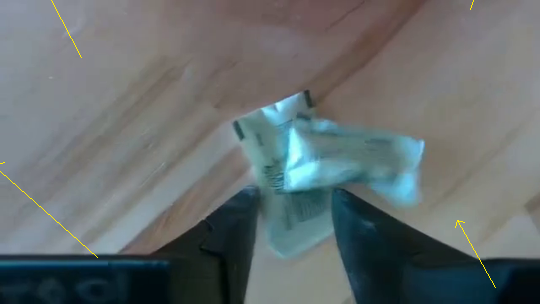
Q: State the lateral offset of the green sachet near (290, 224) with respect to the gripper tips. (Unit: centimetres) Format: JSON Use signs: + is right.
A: {"right_cm": -0.3}
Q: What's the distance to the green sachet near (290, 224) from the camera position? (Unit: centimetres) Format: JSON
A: {"result_cm": 10.0}
